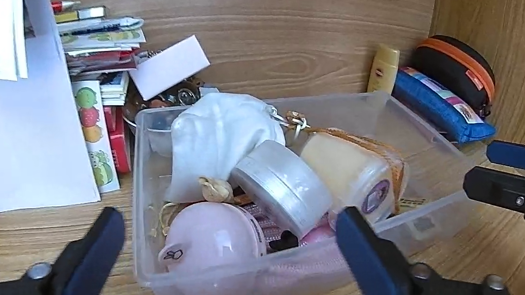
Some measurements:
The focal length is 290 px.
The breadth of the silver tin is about 37 millimeters.
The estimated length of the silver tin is 60 millimeters.
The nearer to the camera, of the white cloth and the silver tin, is the silver tin.
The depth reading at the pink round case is 150 millimeters.
